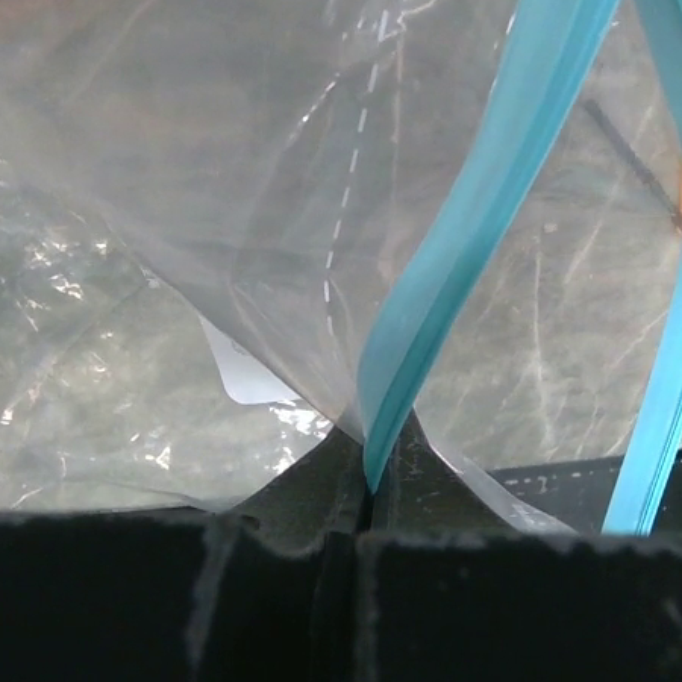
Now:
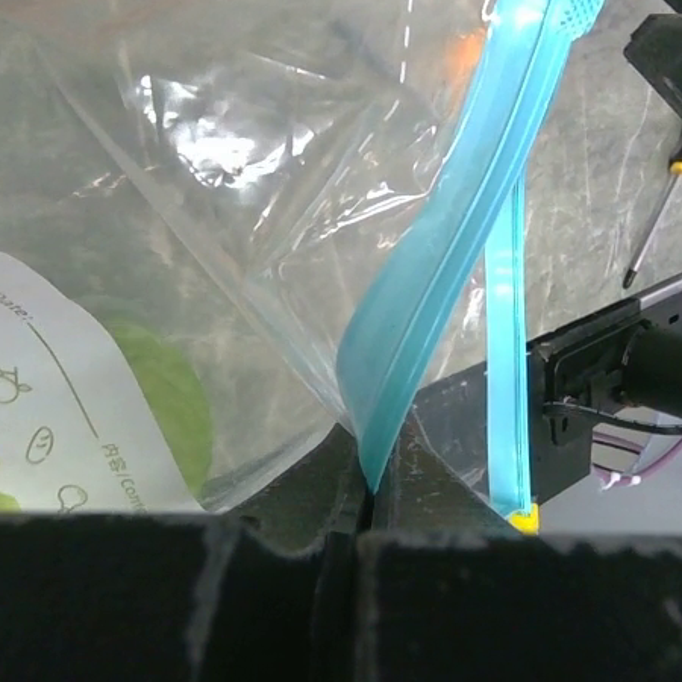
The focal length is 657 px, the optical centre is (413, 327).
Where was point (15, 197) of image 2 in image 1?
[285, 203]
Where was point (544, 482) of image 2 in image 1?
out of view
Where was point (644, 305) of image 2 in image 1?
out of view
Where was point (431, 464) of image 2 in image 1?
on the gripper
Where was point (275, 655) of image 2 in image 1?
on the gripper
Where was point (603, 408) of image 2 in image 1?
out of view
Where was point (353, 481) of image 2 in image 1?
on the gripper
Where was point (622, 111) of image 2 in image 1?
out of view
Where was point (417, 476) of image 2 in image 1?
on the gripper
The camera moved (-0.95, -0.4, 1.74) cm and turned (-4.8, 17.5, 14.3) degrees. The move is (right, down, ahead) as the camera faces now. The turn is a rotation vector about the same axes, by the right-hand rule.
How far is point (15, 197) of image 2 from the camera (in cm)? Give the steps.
In image 1: (285, 203)
Lens distortion: small
Corrected for the turn = (285, 203) rotated by (4.8, -17.5, -14.3) degrees = (13, 194)
Shift in y = 194 - 197 = -3 px, too small to triangulate
Depth by eye ≈ 23.1 cm
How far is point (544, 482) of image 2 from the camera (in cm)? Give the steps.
In image 1: out of view, so can't triangulate
Depth by eye ≈ 47.4 cm
